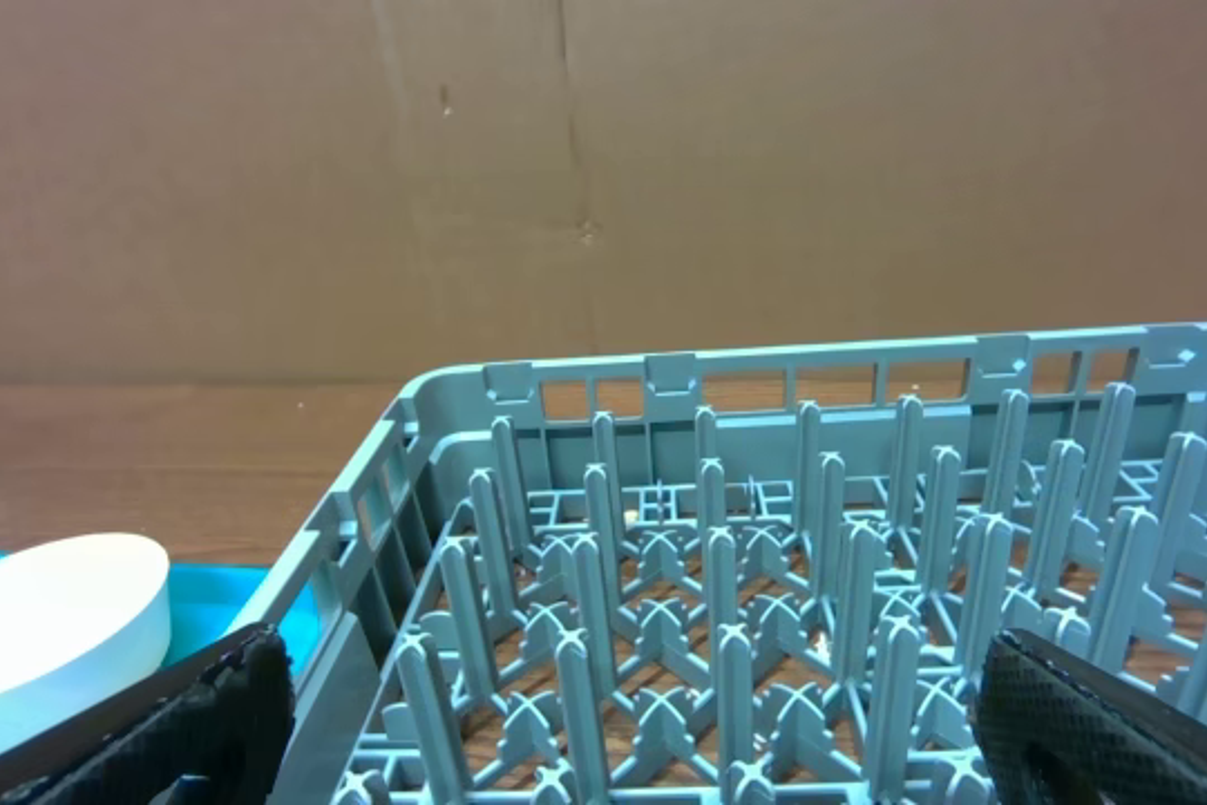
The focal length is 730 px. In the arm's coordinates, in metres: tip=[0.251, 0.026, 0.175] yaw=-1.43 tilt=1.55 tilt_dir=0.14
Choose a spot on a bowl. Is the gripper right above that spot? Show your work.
Bowl: pixel (36, 638)
Spot straight below the gripper: below the image
Error right in the image ≈ -0.280 m
Error up in the image ≈ 0.173 m
Image right, in the arm's axes = (cos(yaw), sin(yaw)) = (cos(-1.43), sin(-1.43)) = (0.140, -0.990)
Image up, in the arm's axes = (-sin(yaw), cos(yaw)) = (0.990, 0.140)
Move = error right * image right + error up * image up = -0.280 * (0.140, -0.990) + 0.173 * (0.990, 0.140) = (0.132, 0.301) m
New position = tip + move = (0.251, 0.026) + (0.132, 0.301) = (0.383, 0.327) m
Distance to move = sqrt(0.132^2 + 0.301^2) = 0.329 m
Lined up (within 0.02 m)? 0.329 >= 0.02, so no
